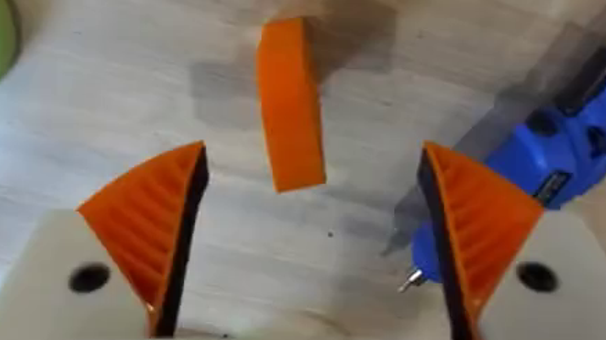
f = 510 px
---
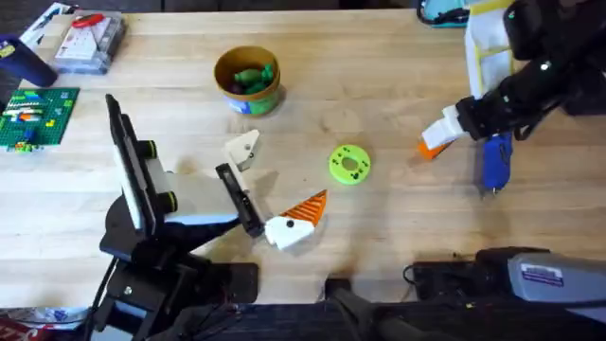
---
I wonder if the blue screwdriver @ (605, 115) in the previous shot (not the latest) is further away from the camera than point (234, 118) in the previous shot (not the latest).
no
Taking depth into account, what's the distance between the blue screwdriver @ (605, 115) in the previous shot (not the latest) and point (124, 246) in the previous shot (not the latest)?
21.8 cm
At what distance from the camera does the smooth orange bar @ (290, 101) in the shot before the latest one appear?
19.5 cm
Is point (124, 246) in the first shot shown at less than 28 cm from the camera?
yes
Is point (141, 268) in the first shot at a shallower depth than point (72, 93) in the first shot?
yes
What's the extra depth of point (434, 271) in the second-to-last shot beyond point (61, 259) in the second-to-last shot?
16.3 cm
